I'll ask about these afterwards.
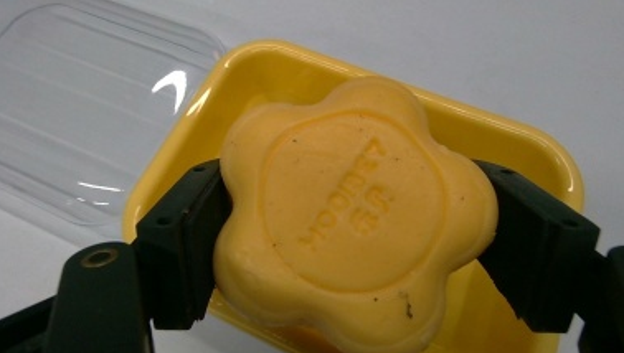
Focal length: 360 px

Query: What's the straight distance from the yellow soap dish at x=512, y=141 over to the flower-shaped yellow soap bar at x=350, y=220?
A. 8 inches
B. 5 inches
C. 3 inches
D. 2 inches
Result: C. 3 inches
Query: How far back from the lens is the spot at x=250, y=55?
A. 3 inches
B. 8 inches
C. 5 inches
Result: C. 5 inches
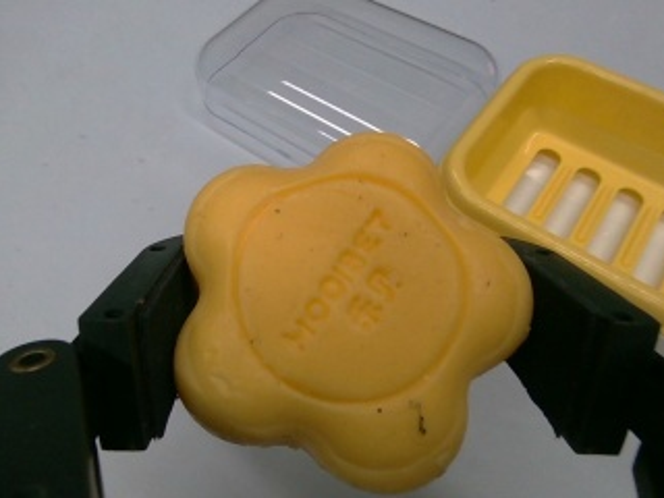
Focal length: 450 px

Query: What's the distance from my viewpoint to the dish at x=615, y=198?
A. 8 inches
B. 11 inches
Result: A. 8 inches
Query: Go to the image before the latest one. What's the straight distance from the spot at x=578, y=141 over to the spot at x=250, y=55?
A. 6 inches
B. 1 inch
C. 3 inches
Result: A. 6 inches
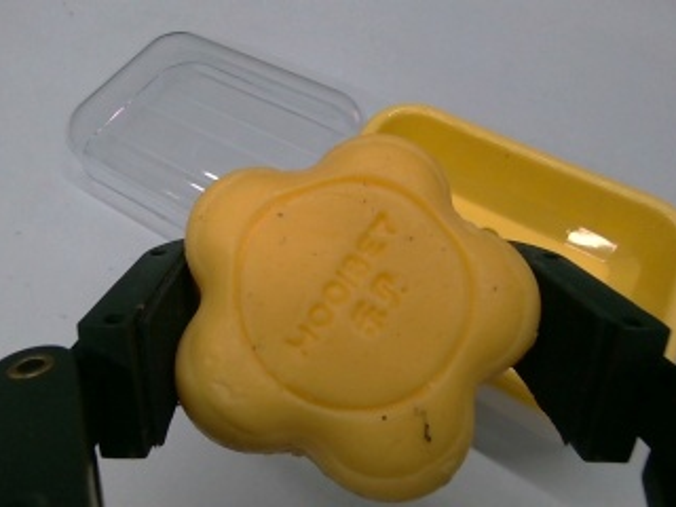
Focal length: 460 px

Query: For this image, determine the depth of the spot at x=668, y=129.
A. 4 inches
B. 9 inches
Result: B. 9 inches
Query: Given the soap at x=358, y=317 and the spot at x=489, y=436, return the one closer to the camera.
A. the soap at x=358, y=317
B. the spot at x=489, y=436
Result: A. the soap at x=358, y=317
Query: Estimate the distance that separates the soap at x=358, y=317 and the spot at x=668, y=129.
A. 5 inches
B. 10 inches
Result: B. 10 inches
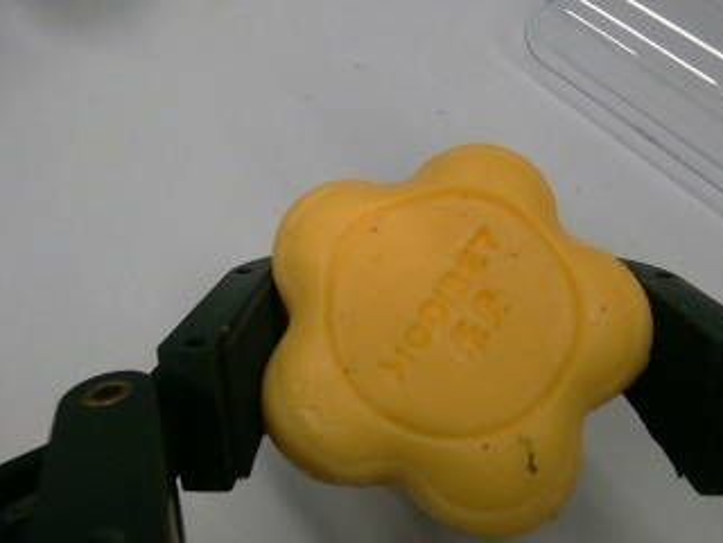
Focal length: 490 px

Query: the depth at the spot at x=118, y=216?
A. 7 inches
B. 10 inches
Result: A. 7 inches
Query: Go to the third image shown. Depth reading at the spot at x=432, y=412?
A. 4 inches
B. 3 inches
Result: B. 3 inches
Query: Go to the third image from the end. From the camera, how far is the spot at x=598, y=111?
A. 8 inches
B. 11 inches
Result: A. 8 inches
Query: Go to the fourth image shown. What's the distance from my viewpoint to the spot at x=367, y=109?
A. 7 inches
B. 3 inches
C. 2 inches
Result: A. 7 inches
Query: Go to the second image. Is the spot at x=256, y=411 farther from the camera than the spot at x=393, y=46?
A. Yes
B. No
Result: B. No
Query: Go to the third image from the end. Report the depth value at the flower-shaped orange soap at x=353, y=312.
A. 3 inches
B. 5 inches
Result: A. 3 inches
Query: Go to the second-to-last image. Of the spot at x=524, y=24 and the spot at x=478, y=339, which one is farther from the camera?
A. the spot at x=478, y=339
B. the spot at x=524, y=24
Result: B. the spot at x=524, y=24
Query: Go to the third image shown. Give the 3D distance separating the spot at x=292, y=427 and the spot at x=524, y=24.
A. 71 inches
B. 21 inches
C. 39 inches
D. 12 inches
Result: D. 12 inches
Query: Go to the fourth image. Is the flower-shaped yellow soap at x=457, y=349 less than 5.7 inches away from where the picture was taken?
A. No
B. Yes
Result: B. Yes
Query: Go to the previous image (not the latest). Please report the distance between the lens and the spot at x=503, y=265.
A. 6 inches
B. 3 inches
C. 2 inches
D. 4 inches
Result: B. 3 inches
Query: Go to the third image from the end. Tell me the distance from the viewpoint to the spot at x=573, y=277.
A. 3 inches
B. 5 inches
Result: A. 3 inches
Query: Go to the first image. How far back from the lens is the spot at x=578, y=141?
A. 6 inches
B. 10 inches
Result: A. 6 inches
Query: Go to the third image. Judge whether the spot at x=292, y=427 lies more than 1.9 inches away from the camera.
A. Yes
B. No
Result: A. Yes
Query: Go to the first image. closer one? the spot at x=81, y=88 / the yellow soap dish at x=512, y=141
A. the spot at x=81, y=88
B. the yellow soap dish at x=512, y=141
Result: B. the yellow soap dish at x=512, y=141
